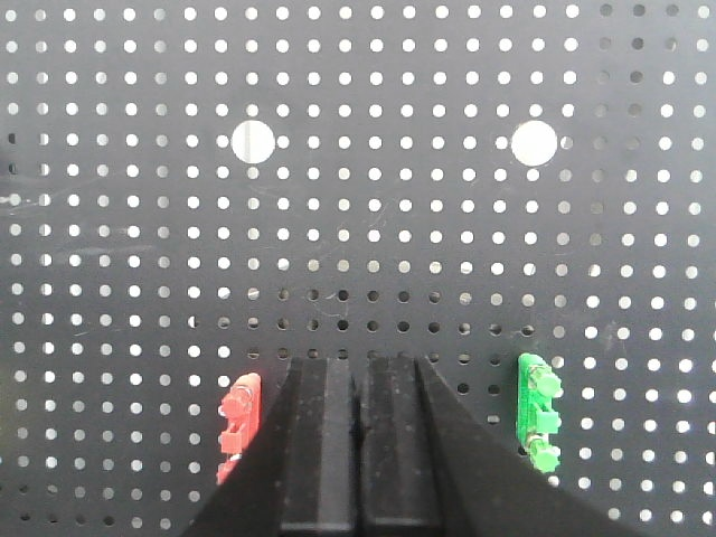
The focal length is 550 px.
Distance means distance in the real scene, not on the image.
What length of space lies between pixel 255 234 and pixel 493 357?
0.144 m

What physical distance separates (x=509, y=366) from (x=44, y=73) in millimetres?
293

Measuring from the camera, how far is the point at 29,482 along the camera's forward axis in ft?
1.032

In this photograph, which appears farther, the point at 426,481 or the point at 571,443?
the point at 571,443

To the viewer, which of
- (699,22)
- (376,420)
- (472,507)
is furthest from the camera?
(699,22)

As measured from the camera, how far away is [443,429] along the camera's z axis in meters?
0.085

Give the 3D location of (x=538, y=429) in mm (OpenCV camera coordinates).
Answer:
(89, 86, 272)

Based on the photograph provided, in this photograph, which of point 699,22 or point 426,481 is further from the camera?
point 699,22

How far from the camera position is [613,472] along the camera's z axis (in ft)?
0.981

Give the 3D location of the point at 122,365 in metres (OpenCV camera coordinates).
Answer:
(-0.128, 0.062, 0.308)

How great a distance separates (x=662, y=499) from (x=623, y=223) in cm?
14.9

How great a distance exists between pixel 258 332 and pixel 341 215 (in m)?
0.078

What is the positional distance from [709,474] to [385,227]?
0.217 m

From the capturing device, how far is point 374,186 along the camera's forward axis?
0.296 m

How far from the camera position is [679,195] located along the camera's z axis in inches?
11.44

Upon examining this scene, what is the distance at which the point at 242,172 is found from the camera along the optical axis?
298mm

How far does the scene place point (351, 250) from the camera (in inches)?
11.77

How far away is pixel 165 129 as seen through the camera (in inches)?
11.76

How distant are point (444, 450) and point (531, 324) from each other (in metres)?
0.233

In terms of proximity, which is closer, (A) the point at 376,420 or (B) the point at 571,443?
(A) the point at 376,420

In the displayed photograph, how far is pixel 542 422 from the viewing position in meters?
0.271

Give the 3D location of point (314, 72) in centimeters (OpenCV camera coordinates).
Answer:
(-2.2, -9.5, 29.4)

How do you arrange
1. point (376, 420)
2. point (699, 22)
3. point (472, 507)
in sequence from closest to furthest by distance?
point (472, 507), point (376, 420), point (699, 22)
